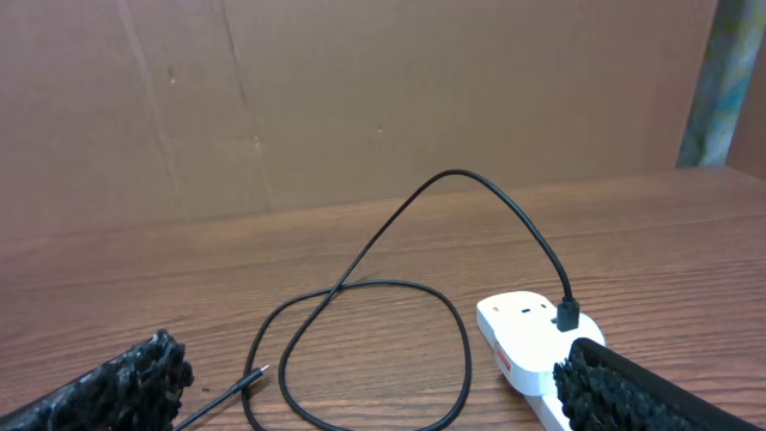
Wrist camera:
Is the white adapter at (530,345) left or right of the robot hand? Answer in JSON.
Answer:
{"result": "right"}
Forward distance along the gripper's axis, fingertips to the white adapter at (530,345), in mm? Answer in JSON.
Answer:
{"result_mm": 127}
